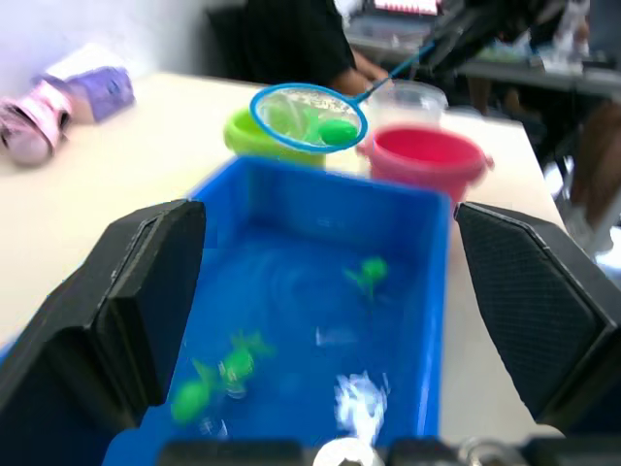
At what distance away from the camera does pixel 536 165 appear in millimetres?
547

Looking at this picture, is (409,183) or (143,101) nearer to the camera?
(409,183)

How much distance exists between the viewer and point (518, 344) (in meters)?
0.07

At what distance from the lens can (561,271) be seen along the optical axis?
0.207 feet

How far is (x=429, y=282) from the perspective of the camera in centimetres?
22.7

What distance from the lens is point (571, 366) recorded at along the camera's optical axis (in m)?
0.06

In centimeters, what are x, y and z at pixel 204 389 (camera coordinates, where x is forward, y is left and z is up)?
(22.6, 6.2, -9.3)

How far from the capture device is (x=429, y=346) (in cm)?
19.4

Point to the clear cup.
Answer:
(411, 96)

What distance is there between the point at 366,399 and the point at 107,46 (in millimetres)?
829

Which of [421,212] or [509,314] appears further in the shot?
[421,212]

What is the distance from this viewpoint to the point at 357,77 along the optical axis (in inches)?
38.31

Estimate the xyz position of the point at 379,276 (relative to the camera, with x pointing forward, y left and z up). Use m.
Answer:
(0.317, -0.059, -0.036)

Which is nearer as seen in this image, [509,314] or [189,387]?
[509,314]

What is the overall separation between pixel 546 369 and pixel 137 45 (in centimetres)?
94.6

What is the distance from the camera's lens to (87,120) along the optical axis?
61.3 cm

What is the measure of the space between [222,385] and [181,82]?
0.74 metres
